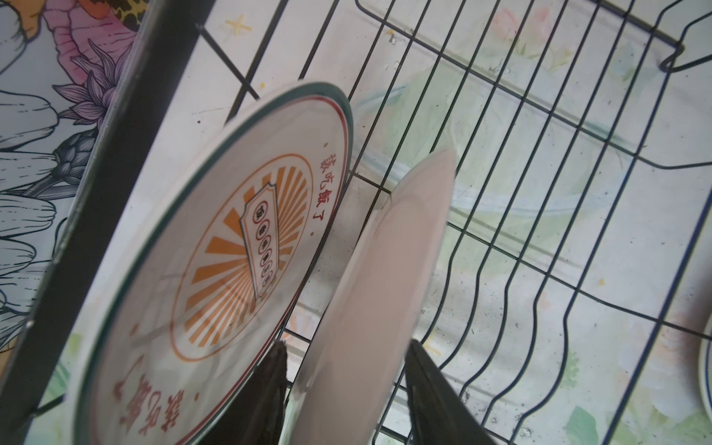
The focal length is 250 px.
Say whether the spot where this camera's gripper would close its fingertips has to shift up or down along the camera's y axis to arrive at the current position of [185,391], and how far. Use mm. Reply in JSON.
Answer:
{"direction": "down", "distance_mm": 22}

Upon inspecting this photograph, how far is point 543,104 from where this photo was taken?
22.8 centimetres

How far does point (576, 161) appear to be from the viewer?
0.754 ft

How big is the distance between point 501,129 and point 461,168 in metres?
0.050

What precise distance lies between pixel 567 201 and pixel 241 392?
0.948 ft

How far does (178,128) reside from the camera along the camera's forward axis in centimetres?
22.3

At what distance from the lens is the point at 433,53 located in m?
0.224

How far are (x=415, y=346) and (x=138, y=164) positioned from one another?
0.263m

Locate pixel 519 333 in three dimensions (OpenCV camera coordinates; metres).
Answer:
(0.161, 0.103, 0.232)

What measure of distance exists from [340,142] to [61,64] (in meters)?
0.261

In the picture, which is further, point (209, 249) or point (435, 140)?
point (435, 140)

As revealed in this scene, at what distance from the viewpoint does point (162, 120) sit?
0.731 ft

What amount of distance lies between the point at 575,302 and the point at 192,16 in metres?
0.427

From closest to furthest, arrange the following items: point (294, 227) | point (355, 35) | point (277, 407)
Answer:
1. point (277, 407)
2. point (294, 227)
3. point (355, 35)

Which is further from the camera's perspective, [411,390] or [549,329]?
[549,329]

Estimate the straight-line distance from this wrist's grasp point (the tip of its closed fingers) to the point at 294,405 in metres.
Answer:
0.022

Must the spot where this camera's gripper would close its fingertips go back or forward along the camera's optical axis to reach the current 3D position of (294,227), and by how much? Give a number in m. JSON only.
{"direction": "forward", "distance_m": 0.056}

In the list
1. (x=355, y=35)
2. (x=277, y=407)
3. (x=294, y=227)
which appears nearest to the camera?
(x=277, y=407)

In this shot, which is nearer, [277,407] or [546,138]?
[277,407]

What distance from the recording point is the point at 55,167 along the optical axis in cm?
23.7

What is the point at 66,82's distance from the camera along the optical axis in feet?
0.726

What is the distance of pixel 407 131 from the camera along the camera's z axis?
22.5cm

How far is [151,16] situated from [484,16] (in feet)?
1.102

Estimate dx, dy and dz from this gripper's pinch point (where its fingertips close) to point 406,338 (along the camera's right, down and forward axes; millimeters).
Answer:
(16, -21, -30)

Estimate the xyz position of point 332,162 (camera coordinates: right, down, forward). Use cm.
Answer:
(-0.9, -2.9, 15.1)

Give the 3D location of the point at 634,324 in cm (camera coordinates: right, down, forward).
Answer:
(27.2, 9.7, 23.7)

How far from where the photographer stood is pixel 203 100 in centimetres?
22.4
